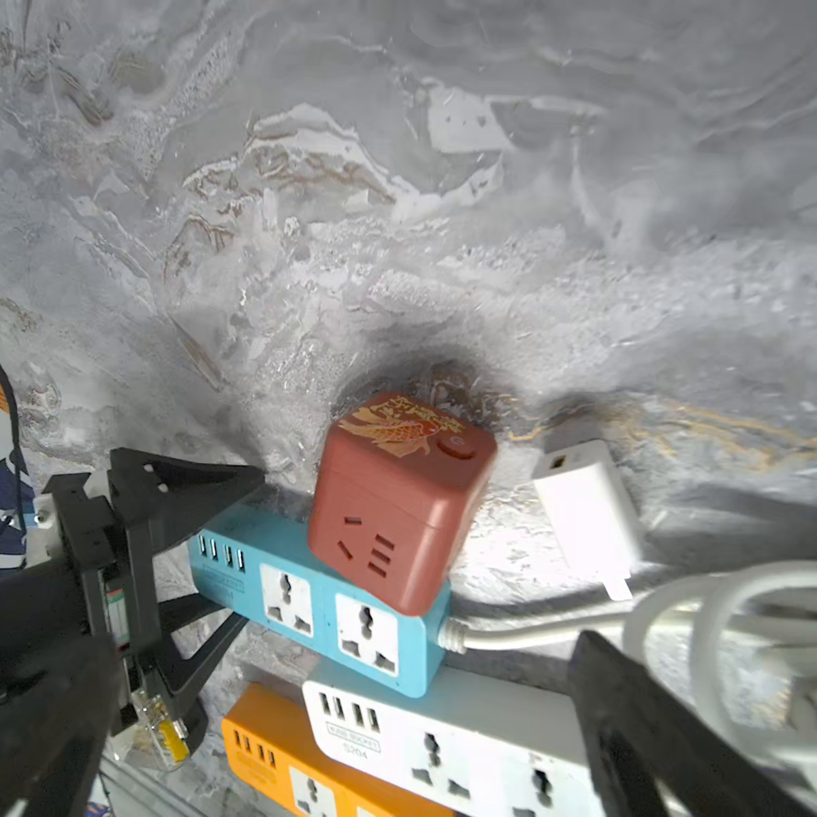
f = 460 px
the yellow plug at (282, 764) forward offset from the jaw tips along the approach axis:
0.102 m
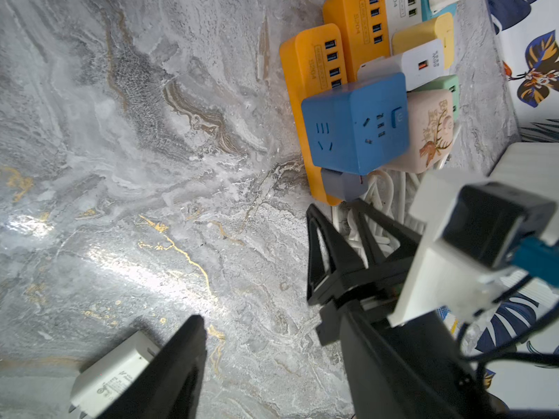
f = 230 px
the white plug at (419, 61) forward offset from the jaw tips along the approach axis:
0.155 m
